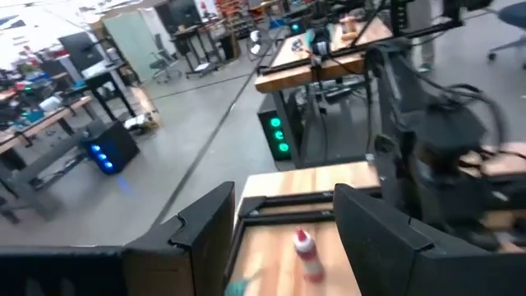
From the current fingertip position, the pink bottle @ (306, 252) is reached by moving 6 cm right, 25 cm down and 26 cm forward.
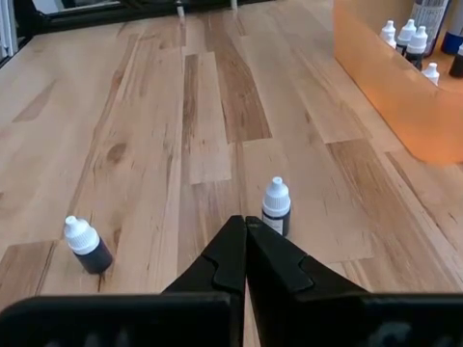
From the current fingertip position, the translucent orange plastic tray @ (444, 135) is reached by moving 16 cm right, 0 cm up and 14 cm forward.
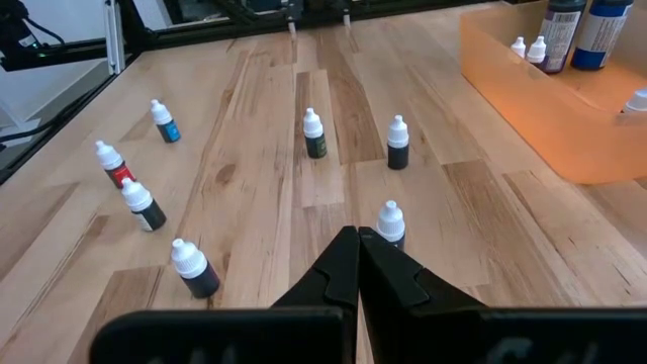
From the current fingertip position, the orange tray @ (547, 91) is reached by moving 16 cm right, 3 cm up and 16 cm forward.
